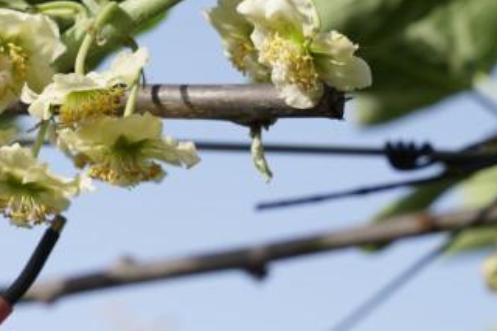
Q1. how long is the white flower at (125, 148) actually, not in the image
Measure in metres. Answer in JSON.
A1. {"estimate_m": 0.045}

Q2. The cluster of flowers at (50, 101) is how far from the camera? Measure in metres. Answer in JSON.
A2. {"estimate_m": 0.629}

